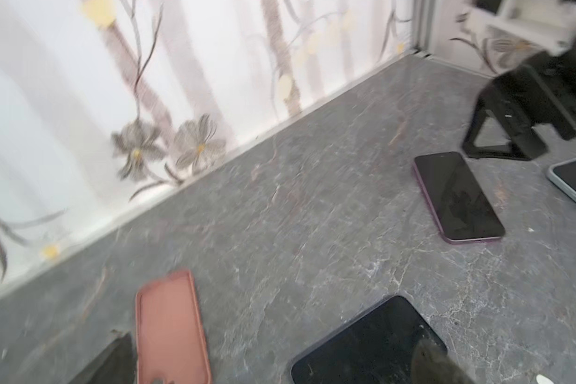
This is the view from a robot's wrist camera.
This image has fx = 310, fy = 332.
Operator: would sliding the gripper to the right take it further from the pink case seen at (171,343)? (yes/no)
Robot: yes
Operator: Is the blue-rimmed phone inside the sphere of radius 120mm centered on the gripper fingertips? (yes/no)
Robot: no
